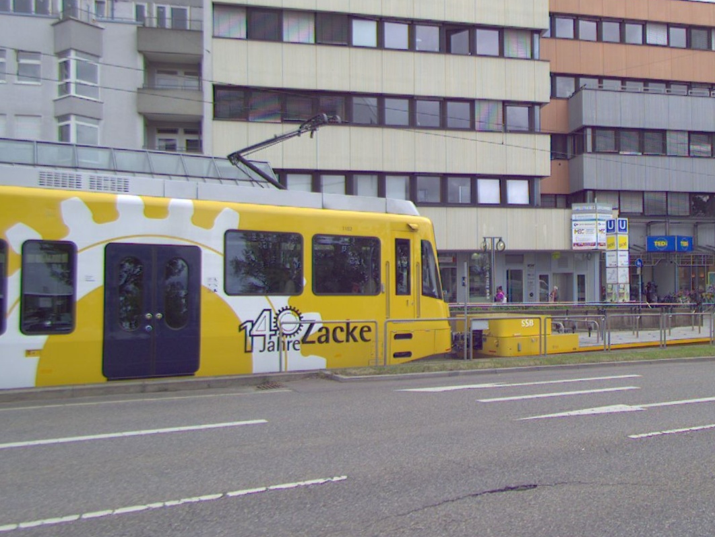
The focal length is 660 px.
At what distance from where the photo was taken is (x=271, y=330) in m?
13.1

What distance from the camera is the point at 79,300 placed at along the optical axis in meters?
11.9

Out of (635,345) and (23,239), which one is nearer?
(23,239)

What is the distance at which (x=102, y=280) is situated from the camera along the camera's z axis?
12025 millimetres

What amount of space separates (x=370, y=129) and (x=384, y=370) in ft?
75.5

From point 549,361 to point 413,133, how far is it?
22054mm

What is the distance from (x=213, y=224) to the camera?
12.8m

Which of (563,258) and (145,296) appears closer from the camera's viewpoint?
(145,296)

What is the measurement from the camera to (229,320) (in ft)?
41.9

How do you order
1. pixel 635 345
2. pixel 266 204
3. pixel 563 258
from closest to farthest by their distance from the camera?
1. pixel 266 204
2. pixel 635 345
3. pixel 563 258

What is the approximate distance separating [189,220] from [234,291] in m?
1.47

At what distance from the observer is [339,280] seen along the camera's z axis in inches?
629

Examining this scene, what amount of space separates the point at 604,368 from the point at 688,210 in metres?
32.6

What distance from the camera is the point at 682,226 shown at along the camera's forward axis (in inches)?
1562

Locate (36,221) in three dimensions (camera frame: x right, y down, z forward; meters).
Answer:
(-5.09, -0.72, 11.72)

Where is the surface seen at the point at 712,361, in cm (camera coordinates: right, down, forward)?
(760, 193, 1325)

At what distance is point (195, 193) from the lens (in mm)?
12917

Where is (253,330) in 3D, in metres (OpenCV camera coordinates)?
(-1.92, 1.12, 13.07)

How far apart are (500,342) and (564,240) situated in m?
20.6

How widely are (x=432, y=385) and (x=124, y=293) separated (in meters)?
7.27

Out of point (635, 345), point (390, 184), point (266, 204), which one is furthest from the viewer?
point (390, 184)

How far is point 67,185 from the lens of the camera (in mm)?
11962

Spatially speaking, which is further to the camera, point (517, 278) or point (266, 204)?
point (517, 278)
